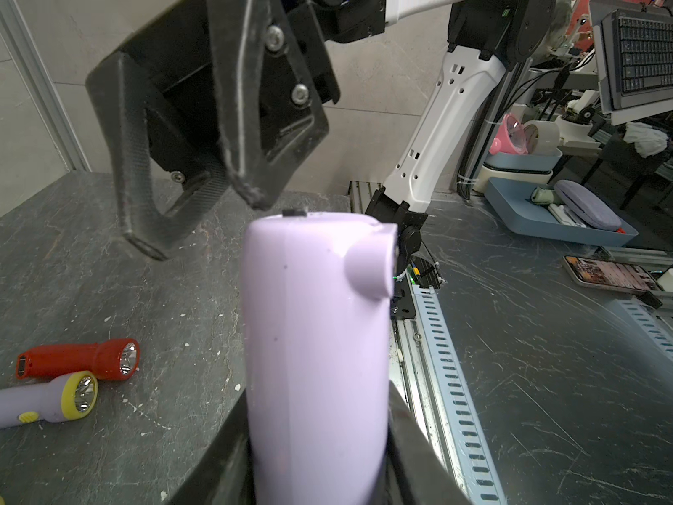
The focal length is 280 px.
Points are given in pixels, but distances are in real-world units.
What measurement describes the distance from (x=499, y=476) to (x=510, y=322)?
223mm

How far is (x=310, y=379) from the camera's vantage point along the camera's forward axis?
0.06 m

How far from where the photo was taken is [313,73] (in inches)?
5.08

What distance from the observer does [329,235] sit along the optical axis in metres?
0.06

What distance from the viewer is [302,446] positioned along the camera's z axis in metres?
0.06

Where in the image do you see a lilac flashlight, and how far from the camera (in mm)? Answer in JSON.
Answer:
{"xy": [316, 350], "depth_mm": 62}

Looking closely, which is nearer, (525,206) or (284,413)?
(284,413)

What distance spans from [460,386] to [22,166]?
93.0cm

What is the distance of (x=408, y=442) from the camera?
0.238ft

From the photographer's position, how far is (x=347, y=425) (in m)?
0.07

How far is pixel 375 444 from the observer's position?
2.73 inches

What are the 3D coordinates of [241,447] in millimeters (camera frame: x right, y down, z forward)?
(-25, 47, 73)

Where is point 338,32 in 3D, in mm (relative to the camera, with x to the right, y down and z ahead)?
(1, -149, 199)

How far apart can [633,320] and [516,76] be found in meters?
0.47

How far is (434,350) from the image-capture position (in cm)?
42.7

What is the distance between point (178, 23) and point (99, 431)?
1.302ft

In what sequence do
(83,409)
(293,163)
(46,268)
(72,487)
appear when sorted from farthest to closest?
1. (46,268)
2. (83,409)
3. (72,487)
4. (293,163)

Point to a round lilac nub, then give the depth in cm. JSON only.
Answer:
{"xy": [371, 270], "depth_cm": 5.9}
